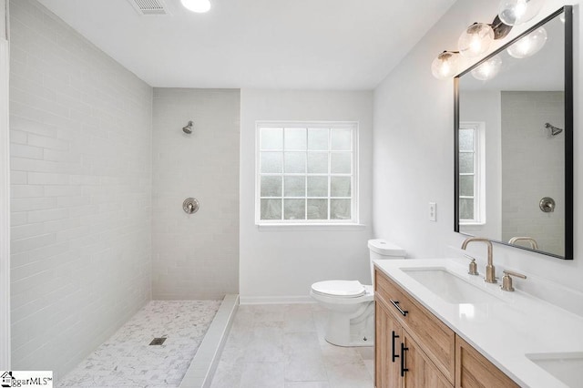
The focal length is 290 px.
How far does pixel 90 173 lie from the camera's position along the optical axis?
2211mm

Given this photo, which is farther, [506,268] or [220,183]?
[220,183]

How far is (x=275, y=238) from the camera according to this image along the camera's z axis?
128 inches

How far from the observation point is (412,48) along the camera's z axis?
2.26m

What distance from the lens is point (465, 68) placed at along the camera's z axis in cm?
165

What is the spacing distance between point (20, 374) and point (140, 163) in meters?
1.91

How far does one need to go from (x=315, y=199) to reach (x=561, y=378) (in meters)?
2.67

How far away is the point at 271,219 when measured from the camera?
3.35 m

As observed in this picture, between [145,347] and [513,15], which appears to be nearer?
[513,15]

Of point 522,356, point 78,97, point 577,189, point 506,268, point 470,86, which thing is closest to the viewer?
point 522,356

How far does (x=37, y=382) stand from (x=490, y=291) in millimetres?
2435

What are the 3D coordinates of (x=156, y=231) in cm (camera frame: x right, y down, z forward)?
(-150, 42, 322)

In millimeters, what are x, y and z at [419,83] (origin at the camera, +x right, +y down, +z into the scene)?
(948, -820, 2150)

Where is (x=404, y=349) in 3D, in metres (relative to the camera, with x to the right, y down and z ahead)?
(0.53, 0.73, 1.36)

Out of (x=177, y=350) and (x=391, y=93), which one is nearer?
(x=177, y=350)

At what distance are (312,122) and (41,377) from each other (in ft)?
9.83

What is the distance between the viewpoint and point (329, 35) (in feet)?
6.80

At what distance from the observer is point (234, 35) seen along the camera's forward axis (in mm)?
2092

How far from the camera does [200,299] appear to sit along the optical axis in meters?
3.24

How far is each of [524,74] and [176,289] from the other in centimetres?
341

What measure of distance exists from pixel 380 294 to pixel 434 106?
50.4 inches

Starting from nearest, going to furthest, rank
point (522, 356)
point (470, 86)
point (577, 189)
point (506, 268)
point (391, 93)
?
point (522, 356) → point (577, 189) → point (506, 268) → point (470, 86) → point (391, 93)

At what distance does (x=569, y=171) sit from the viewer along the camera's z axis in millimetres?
1057
